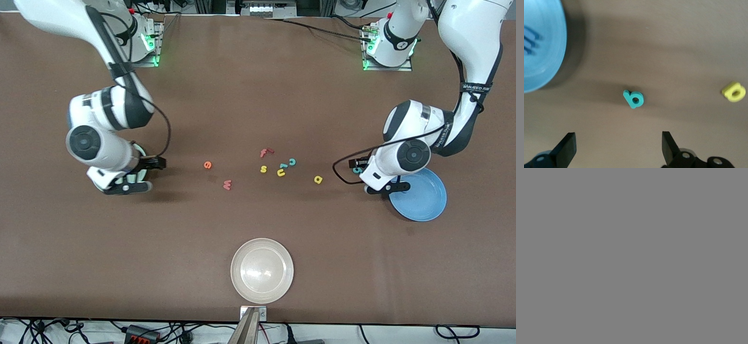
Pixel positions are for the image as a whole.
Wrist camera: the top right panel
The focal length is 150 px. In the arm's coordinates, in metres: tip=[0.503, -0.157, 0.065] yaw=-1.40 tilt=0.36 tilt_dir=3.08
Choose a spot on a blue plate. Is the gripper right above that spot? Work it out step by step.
Blue plate: pixel (552, 59)
Going straight down, the gripper lands at: (625, 101)
Gap right in the image ≈ -0.101 m
Gap up in the image ≈ 0.067 m
Image right, in the arm's axes = (cos(yaw), sin(yaw)) = (cos(-1.40), sin(-1.40)) = (0.170, -0.985)
Image up, in the arm's axes = (-sin(yaw), cos(yaw)) = (0.985, 0.170)
Move = gap right × image right + gap up × image up = -0.101 × (0.170, -0.985) + 0.067 × (0.985, 0.170) = (0.049, 0.111) m
Goal = tip + move = (0.503, -0.157) + (0.049, 0.111) = (0.552, -0.046) m
Distance to move = √(0.049² + 0.111²) = 0.121 m
Lined up (within 0.02 m)? 0.121 ≥ 0.02, so no
